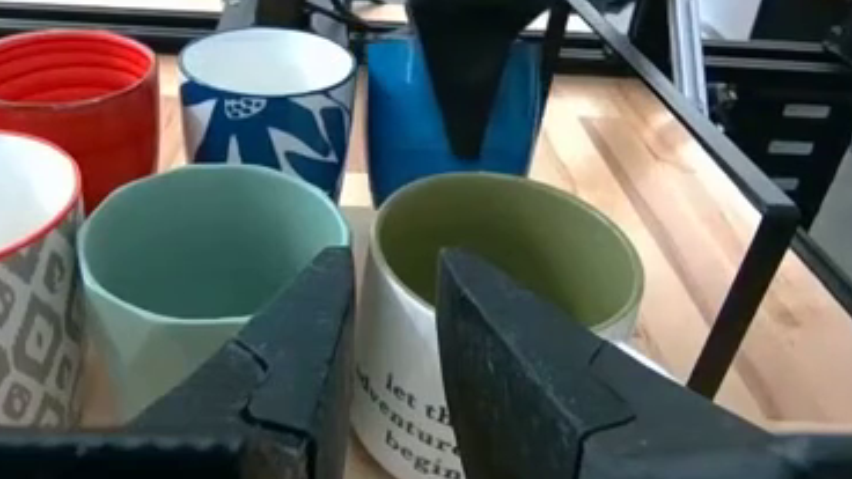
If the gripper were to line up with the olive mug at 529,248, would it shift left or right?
right
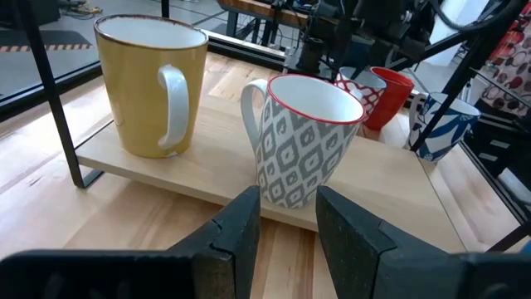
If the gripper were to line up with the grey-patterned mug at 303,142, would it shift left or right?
right
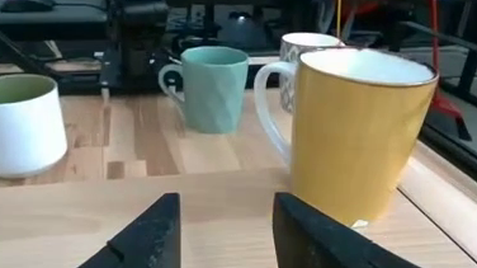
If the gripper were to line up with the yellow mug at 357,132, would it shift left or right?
right
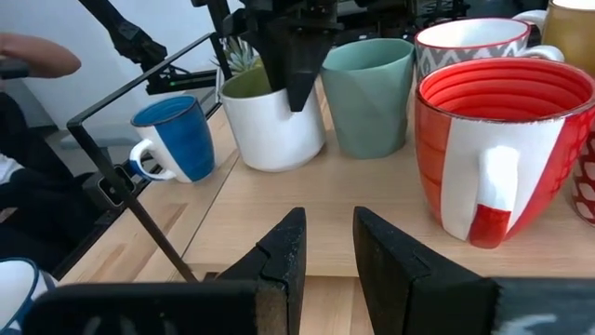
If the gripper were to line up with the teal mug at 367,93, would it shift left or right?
right
